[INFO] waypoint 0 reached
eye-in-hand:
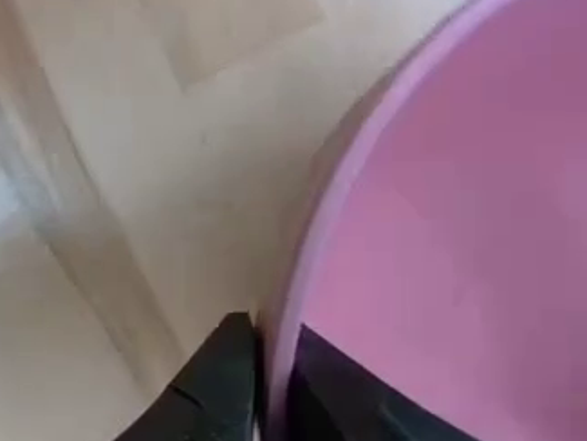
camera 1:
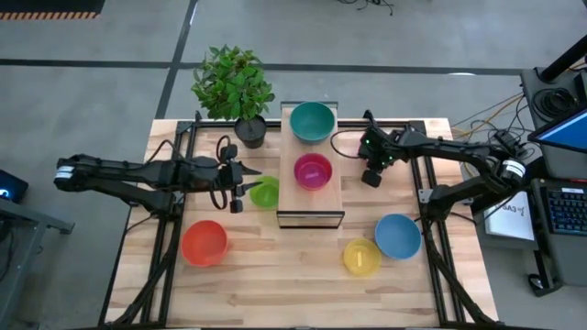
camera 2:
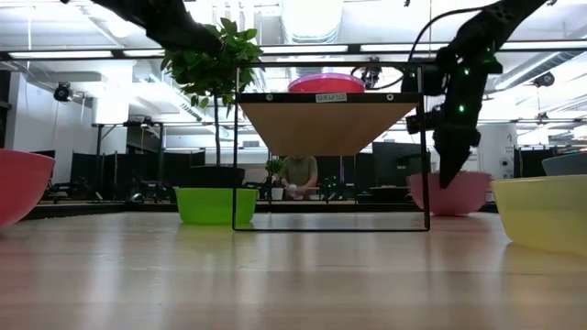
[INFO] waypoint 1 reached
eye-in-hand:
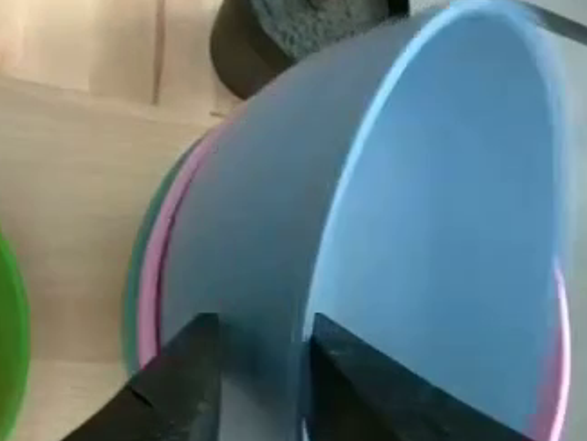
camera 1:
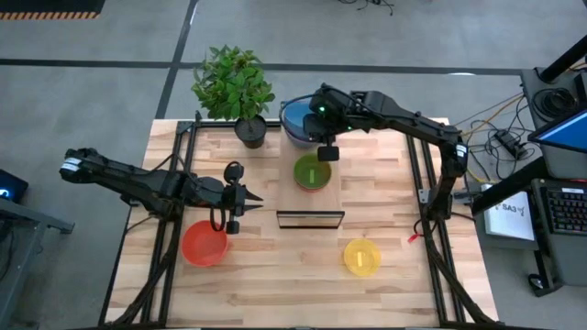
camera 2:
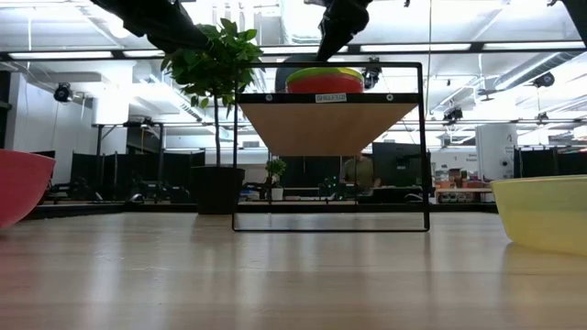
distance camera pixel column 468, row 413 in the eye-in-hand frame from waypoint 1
Its depth is about 72 millimetres.
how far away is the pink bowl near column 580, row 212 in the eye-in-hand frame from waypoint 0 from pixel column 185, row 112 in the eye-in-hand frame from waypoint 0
Close to 104 millimetres.
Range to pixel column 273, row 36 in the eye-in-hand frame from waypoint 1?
Pixel column 273, row 36 in the eye-in-hand frame from waypoint 1 sits about 360 millimetres away.
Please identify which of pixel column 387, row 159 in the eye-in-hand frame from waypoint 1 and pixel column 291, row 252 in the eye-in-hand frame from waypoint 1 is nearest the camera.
It's pixel column 291, row 252 in the eye-in-hand frame from waypoint 1.
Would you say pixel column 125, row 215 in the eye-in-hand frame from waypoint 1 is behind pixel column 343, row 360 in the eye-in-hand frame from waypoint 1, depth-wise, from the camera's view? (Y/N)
Y
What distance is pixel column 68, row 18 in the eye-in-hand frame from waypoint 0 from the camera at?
160 millimetres.
